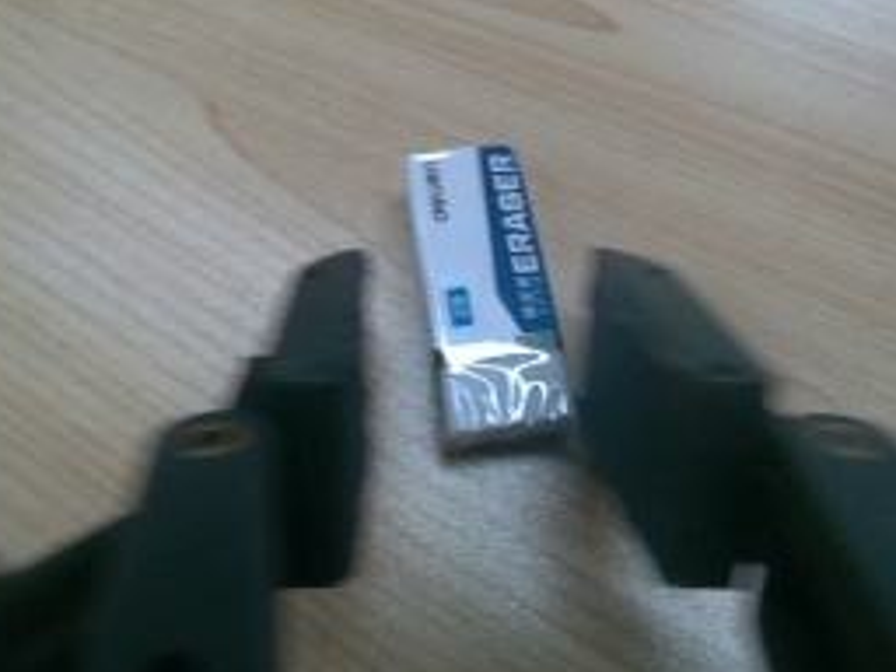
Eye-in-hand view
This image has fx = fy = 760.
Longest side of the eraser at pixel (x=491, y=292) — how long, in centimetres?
Estimated 4.3cm.

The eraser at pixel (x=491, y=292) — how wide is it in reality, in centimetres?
roughly 1.7cm

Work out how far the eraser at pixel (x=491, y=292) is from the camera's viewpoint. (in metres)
Somewhere near 0.107m.

